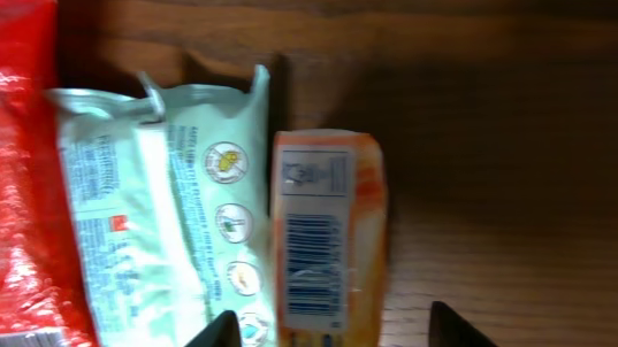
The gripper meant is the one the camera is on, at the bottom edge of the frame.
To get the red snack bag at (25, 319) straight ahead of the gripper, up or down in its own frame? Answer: down
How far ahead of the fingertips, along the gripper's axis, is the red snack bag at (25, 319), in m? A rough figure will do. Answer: 0.03 meters
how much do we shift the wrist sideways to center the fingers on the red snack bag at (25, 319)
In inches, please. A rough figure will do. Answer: 4 inches left
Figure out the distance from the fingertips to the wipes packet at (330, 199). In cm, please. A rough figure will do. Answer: 4 centimeters
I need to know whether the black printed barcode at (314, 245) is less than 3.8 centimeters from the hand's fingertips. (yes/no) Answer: yes
